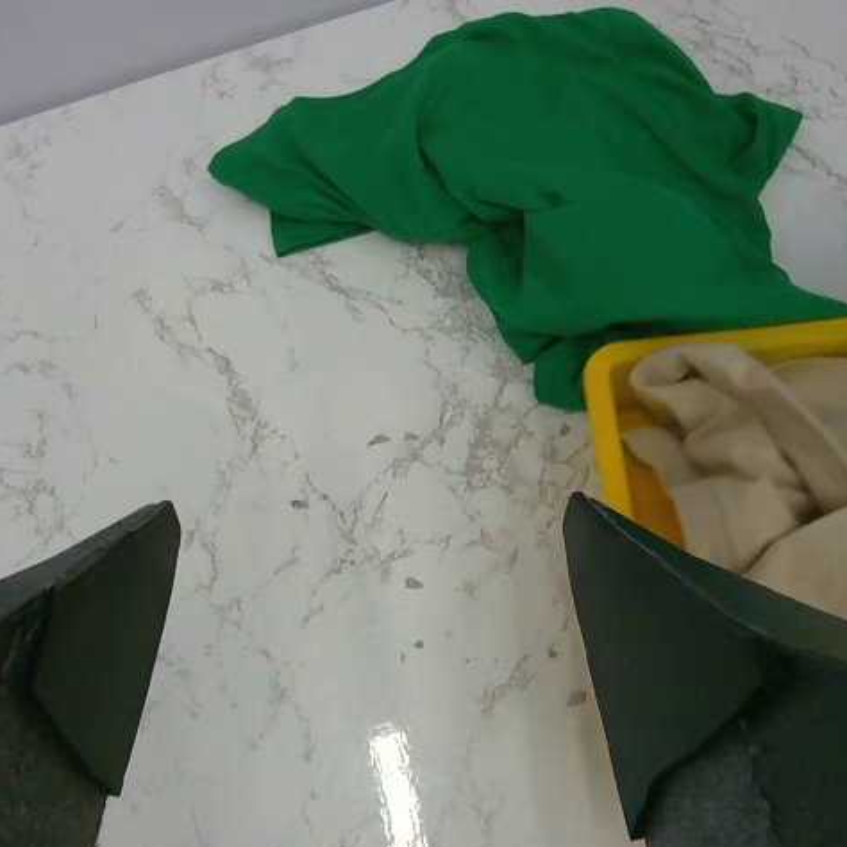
In the photo, the bin at pixel x=769, y=347 is found to the right of the gripper.
